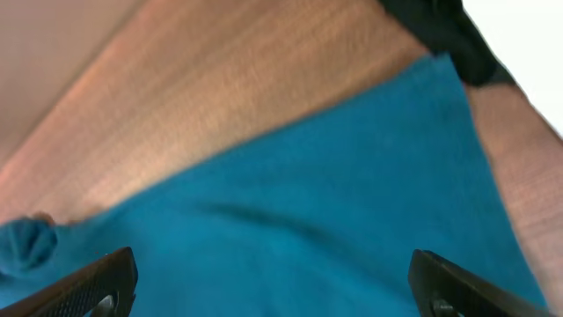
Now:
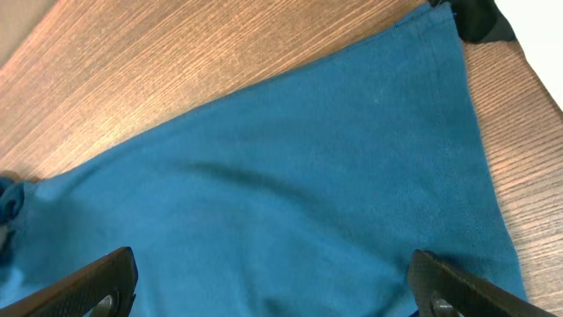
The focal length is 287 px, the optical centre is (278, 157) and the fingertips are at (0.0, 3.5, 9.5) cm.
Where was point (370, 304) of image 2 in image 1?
out of view
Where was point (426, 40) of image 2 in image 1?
[430, 87]
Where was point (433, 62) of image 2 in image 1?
[438, 106]
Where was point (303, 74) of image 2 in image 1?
[315, 120]
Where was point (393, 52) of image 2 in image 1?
[400, 98]
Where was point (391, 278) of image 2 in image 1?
[412, 315]
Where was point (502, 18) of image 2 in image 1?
[500, 66]
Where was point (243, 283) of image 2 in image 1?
out of view
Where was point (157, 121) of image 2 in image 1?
[181, 166]
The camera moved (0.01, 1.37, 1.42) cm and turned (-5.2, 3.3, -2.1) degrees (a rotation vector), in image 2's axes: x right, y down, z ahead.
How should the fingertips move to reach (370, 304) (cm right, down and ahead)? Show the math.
In image 1: out of view, so can't triangulate
Estimated depth ≈ 22.5 cm
Right of the camera = (x - centre x) · depth / focal length = (370 - 278) · 22.5 / 287 = 7.2 cm
Down from the camera = (y - centre y) · depth / focal length = (304 - 157) · 22.5 / 287 = 11.5 cm
Offset = (right, down, depth) - fingertips = (7.2, 11.5, 22.5) - (0.0, 3.5, 9.5) = (7.2, 8.0, 13.0) cm
Between the fingers? no
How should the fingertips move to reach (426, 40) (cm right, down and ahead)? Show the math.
In image 1: (430, 87)
Lens distortion: small
With the camera's turn undone = (430, 87) rotated by (5.2, -3.3, 2.1) degrees = (416, 67)
Parallax in y = 67 - 40 = 27 px
Pixels from centre = 67 - 157 = -90 px
Depth = (focal length · move down - pixels from centre · move ahead) / parallax = (287 · 1.37 - (-90) · 1.42) / 27 = (393.19 - (-127.8)) / 27 = 520.99 / 27 = 19.3 cm
Right of the camera = (x - centre x) · depth / focal length = (426 - 278) · 19.3 / 287 = 10.0 cm
Down from the camera = (y - centre y) · depth / focal length = (40 - 157) · 19.3 / 287 = -7.9 cm
Offset = (right, down, depth) - fingertips = (10.0, -7.9, 19.3) - (0.0, 3.5, 9.5) = (10.0, -11.4, 9.8) cm
Between the fingers? no
